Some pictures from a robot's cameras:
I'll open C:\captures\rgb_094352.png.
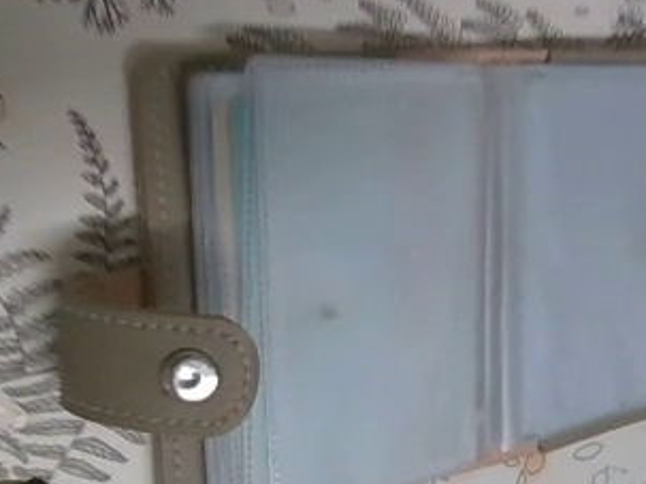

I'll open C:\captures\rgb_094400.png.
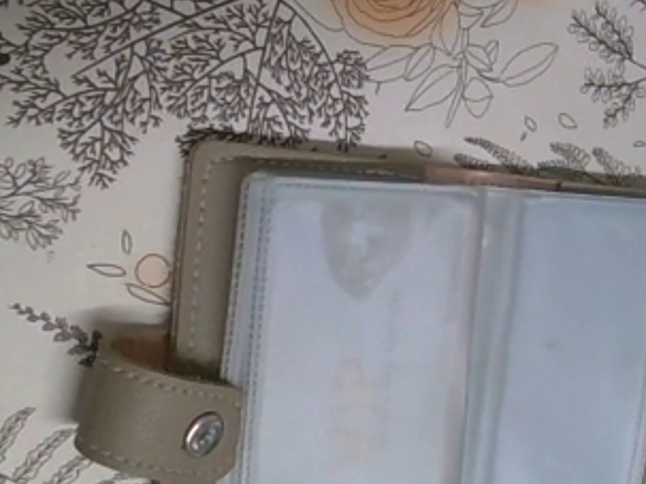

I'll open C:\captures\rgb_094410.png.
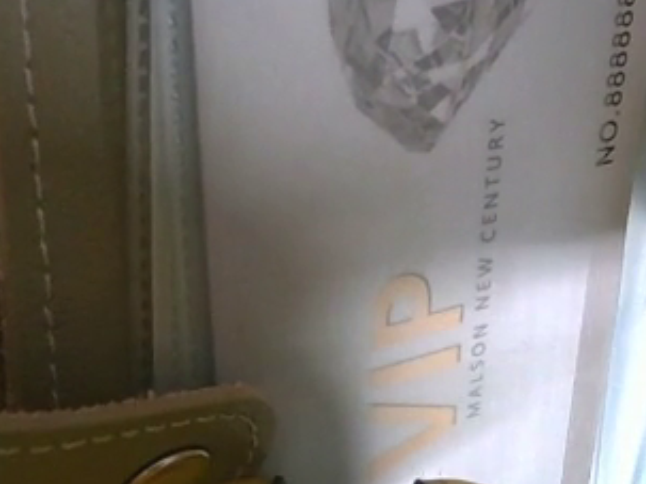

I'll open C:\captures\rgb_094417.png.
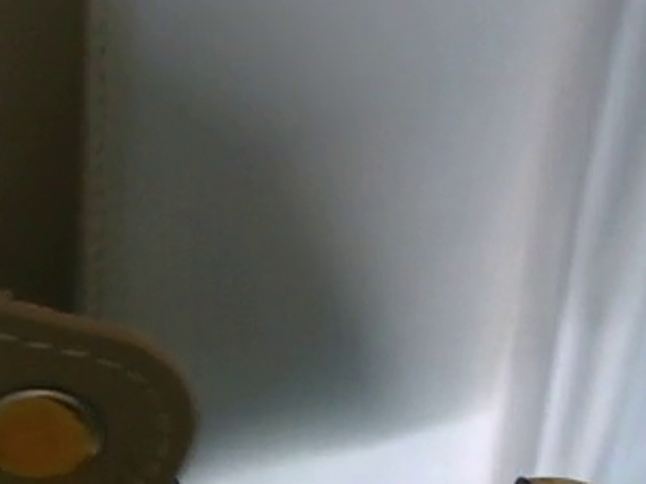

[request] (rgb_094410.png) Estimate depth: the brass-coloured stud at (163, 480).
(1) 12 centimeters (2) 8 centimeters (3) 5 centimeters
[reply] 2
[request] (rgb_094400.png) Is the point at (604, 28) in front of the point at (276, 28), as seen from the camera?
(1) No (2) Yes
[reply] 1
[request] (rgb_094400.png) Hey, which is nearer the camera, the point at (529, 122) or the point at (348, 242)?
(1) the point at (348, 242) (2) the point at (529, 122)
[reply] 1
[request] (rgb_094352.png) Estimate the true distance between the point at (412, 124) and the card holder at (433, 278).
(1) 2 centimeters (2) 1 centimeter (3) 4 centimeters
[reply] 3
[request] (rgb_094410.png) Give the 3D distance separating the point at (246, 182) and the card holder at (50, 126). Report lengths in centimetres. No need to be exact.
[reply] 2 centimeters.
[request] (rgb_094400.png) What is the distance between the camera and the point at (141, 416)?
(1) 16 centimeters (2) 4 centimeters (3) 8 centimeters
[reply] 1
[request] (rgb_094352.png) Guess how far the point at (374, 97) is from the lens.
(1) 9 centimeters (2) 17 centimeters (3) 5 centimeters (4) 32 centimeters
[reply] 2
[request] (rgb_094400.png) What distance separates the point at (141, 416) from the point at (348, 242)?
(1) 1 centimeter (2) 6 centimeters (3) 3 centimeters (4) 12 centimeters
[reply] 2
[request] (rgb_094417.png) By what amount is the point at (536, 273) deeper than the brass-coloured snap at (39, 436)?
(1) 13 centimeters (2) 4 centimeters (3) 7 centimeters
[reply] 2
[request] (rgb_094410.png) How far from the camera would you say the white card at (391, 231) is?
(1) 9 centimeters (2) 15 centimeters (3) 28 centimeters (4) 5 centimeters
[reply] 1
